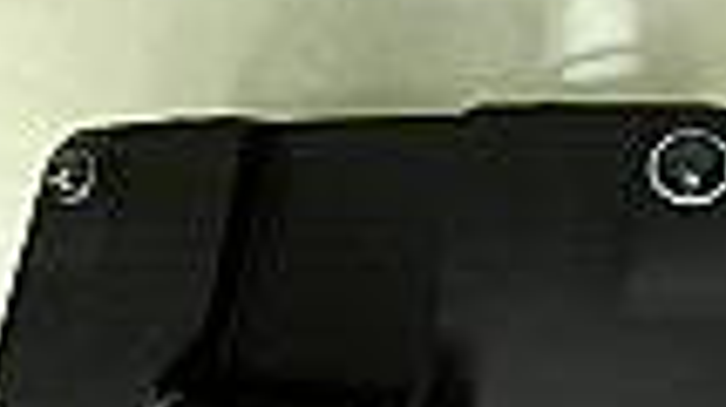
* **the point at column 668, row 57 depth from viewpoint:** 69.1 centimeters.
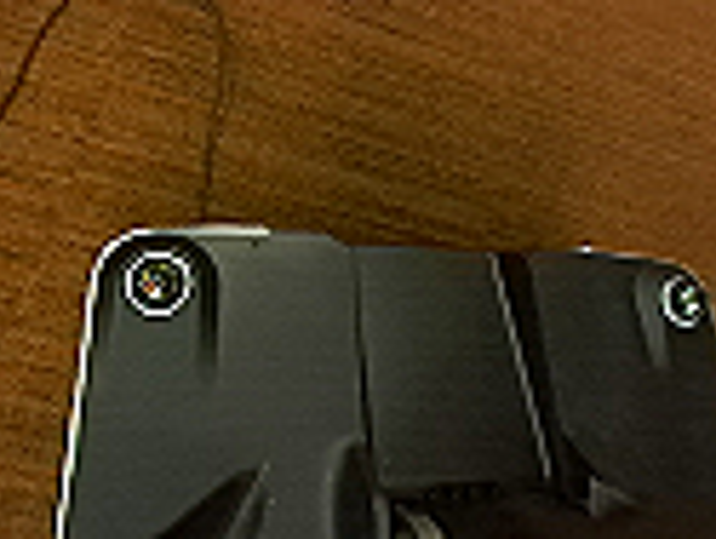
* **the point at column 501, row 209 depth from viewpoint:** 86.9 centimeters.
